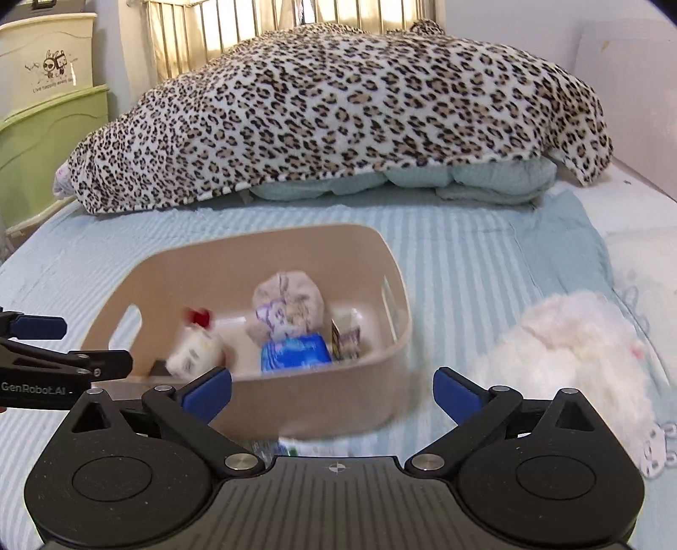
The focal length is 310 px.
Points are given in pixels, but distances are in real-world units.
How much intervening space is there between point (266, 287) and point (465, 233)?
0.35 meters

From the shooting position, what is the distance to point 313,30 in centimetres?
98.7

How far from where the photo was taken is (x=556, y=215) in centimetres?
48.1

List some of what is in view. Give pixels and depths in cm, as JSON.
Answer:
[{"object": "tan plastic basket", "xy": [381, 360], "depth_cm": 19.3}, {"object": "small dark carton", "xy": [347, 336], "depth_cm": 31.0}, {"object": "red bow", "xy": [201, 318], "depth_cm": 34.4}, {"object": "leopard-print blanket", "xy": [338, 114], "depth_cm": 50.6}, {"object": "blue tissue pack", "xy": [293, 358], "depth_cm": 30.0}, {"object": "grey rolled cloth", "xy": [290, 303], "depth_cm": 33.4}]

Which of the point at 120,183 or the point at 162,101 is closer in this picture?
the point at 162,101

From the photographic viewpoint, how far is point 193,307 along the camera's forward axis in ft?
1.28

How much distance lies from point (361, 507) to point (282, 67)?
2.243 feet

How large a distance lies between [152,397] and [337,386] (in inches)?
5.47

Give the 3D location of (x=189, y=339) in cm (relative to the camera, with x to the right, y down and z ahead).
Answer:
(-16.1, 4.6, 31.8)

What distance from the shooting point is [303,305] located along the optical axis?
1.092 feet

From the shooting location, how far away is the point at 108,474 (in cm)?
4.3

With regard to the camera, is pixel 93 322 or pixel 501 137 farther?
pixel 501 137

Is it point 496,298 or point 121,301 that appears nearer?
point 121,301

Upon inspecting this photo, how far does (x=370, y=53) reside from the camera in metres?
0.48

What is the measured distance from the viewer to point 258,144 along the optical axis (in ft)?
1.84

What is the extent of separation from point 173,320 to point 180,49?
6.130 ft

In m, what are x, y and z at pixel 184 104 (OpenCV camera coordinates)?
(-0.354, -0.450, 0.576)

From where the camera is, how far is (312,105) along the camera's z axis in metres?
0.50
